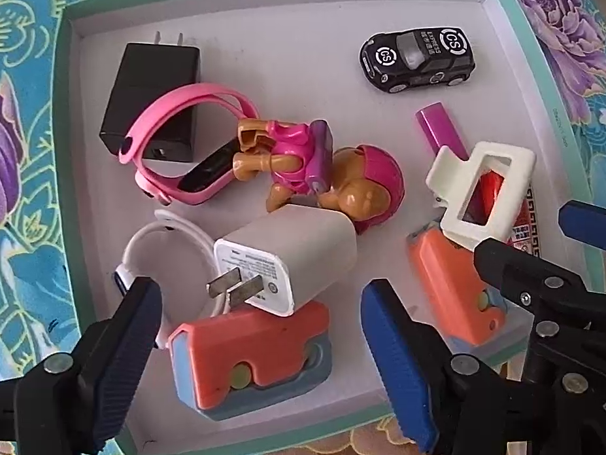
> Pushing a blind up over this picture from the bottom, which disappears first: the black charger or the white plug adapter?
the white plug adapter
> In a pixel editor, which arrow, left or right, would you hold to drag a marker placed on the black charger over to the white plug adapter?
right
> If the image were flipped vertically, which would be further left, the white plug adapter or the black charger?
the black charger
> If a horizontal line sweeps up the photo from its bottom edge, which would it touch first, the black charger or the white plug adapter?
the white plug adapter
